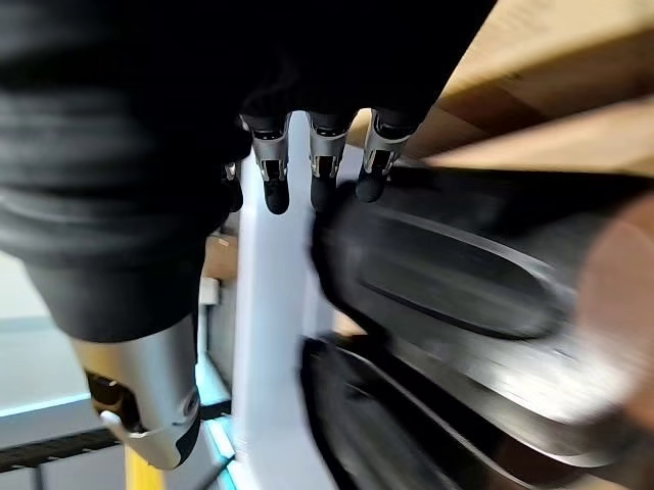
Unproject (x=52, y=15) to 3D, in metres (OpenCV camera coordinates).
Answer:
(-0.030, -0.029, 0.037)

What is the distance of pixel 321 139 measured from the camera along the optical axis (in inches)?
5.20

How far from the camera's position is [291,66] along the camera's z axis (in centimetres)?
6.0

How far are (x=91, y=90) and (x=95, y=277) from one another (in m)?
0.03

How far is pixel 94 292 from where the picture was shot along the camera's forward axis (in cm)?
5.9

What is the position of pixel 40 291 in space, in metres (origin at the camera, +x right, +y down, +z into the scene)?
(-0.049, 0.006, 0.059)

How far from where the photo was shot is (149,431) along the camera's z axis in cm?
7.8

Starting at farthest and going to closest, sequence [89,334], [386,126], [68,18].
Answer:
[386,126] → [89,334] → [68,18]

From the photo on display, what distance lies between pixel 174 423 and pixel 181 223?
53 mm

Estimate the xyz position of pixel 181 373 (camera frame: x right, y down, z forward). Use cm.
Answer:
(-3.1, 2.7, 7.7)

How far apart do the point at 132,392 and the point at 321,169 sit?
11.5 centimetres

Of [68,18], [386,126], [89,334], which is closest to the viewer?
[68,18]

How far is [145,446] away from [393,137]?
123mm

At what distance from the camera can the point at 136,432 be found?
0.08 metres

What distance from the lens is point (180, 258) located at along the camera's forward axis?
64 millimetres

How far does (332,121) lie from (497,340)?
0.16 metres

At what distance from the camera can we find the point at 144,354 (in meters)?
0.07

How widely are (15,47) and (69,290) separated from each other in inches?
1.48

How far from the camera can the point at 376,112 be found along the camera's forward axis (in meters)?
0.11

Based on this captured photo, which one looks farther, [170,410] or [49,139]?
[170,410]

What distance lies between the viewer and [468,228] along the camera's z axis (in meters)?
0.21

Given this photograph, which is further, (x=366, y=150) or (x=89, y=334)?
(x=366, y=150)

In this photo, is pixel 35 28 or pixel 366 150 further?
pixel 366 150
